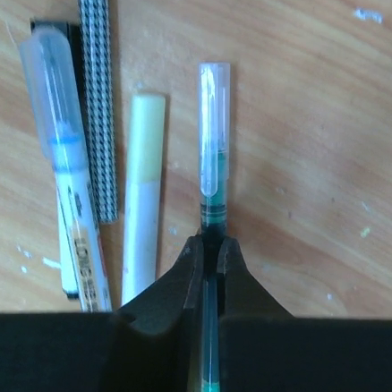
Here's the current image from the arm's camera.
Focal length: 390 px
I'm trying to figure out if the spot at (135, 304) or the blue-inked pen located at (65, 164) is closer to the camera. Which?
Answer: The spot at (135, 304).
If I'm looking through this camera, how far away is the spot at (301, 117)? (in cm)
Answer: 13.4 centimetres.
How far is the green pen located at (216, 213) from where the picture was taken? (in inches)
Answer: 5.7 inches.
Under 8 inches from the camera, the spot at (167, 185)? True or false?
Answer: True.
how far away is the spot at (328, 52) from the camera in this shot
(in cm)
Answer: 12.6 centimetres.
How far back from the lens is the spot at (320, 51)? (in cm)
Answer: 12.6 centimetres.
